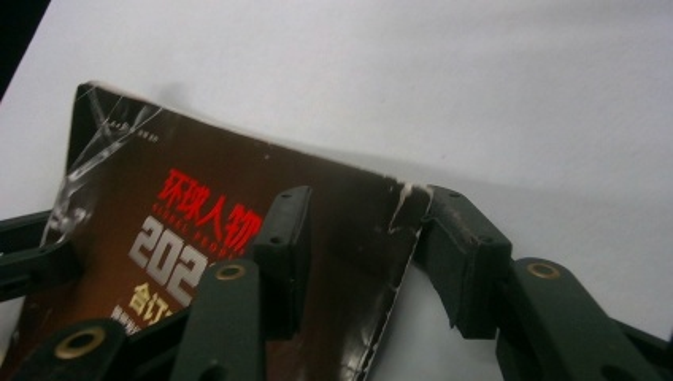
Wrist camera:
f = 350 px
Query: Camera-wise, the cover seen at column 199, row 207 or the surface at column 72, row 321, which is closer?
Result: The cover seen at column 199, row 207.
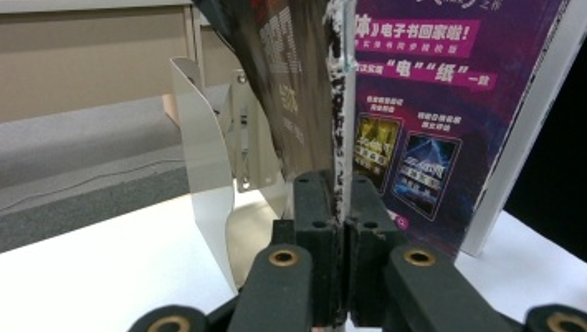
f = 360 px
Query: Camera-wise, the surface at column 104, row 177 or the surface at column 10, row 61, which is closer?
Result: The surface at column 10, row 61.
